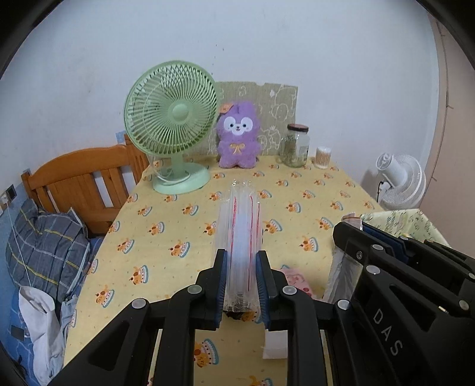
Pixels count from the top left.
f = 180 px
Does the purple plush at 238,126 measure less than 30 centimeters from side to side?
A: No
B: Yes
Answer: B
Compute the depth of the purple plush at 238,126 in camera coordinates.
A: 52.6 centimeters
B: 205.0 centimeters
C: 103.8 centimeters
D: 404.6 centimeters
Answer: A
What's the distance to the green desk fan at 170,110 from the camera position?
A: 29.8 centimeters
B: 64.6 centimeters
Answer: A
